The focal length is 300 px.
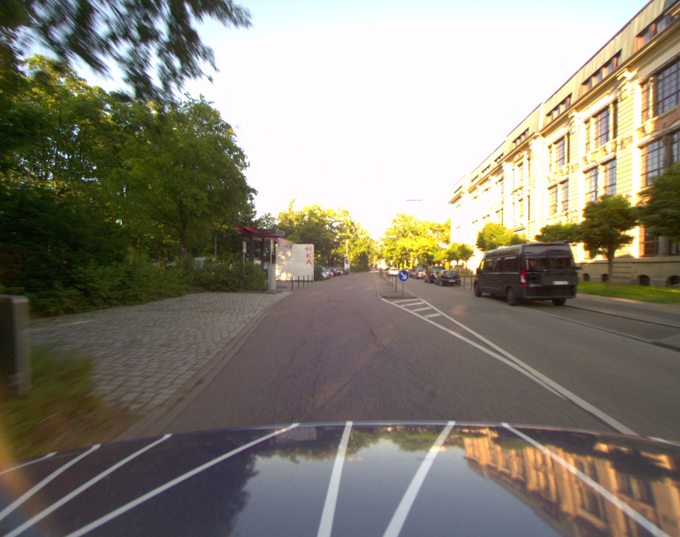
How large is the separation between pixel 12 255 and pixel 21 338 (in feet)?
11.3

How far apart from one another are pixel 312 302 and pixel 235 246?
107 ft

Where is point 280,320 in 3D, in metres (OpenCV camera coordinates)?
(-1.95, 1.73, 10.06)

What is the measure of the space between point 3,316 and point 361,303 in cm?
1181

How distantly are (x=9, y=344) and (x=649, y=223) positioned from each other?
18.4 m

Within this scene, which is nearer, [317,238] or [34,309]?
[34,309]

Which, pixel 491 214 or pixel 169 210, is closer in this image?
pixel 169 210

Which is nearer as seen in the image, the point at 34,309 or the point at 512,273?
the point at 34,309

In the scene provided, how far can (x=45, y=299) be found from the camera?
9.74 m

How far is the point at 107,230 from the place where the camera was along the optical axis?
1254cm

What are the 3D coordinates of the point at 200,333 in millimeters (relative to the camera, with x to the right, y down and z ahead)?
(-3626, 1712, 8030)

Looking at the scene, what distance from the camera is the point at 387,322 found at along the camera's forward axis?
31.0ft

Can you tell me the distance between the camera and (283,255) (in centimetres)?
3234

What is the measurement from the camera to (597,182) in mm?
25357

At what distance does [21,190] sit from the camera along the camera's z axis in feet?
33.4

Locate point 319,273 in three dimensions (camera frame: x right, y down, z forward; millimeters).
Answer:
(-2272, 547, 33998)

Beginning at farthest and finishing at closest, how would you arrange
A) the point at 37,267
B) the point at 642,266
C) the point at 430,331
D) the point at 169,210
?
1. the point at 642,266
2. the point at 169,210
3. the point at 37,267
4. the point at 430,331

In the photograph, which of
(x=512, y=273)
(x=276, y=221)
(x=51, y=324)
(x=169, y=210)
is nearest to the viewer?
(x=51, y=324)

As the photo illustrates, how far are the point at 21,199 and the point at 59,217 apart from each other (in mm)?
1533

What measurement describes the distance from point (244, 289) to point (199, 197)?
571cm

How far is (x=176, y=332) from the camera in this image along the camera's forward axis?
812 cm

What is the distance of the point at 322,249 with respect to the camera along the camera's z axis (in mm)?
55375

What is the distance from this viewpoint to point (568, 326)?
352 inches
